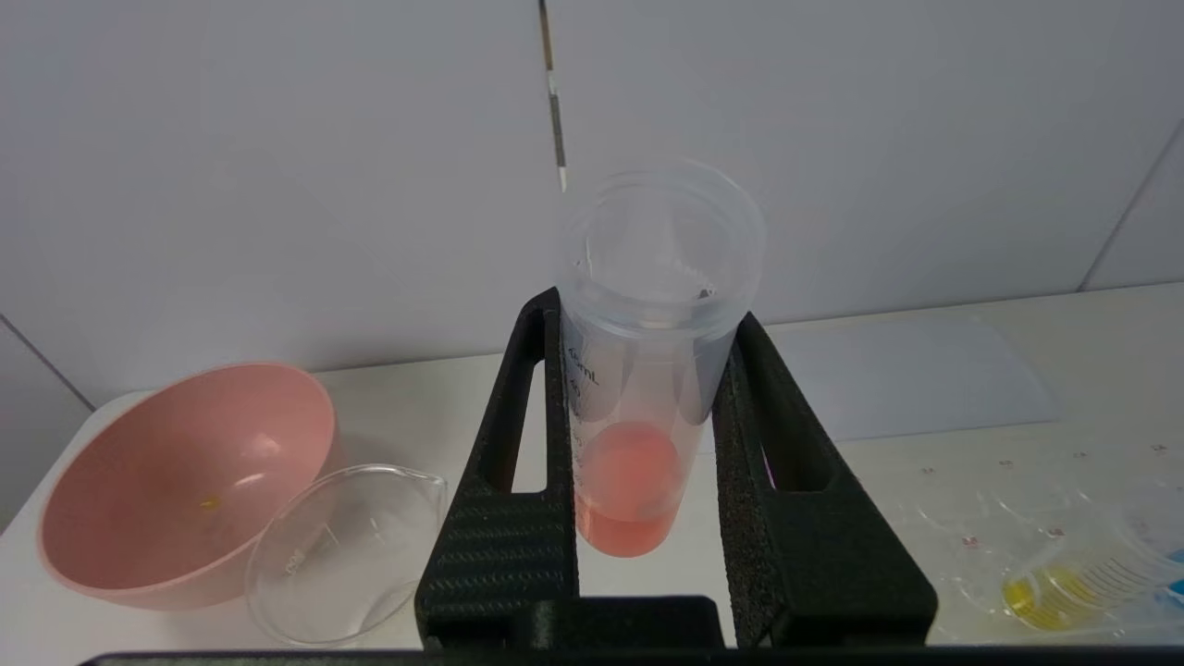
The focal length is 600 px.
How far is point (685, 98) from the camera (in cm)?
35.1
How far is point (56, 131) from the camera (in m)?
0.335
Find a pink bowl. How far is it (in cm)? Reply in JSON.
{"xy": [175, 482], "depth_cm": 37.4}
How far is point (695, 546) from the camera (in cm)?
34.5
